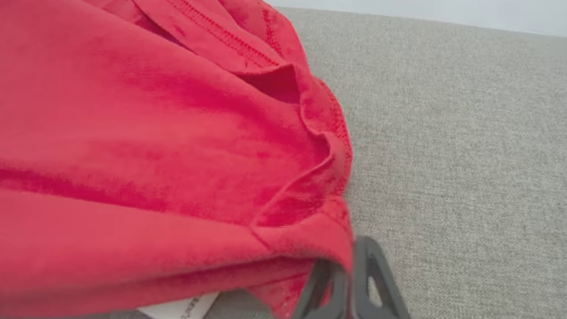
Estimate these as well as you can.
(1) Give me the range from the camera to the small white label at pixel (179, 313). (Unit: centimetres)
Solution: 13.5cm.
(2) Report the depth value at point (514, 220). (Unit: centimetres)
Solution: 15.8cm.
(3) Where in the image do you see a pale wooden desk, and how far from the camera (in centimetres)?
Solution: Pale wooden desk not visible.
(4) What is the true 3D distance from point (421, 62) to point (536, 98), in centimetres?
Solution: 7.3cm.
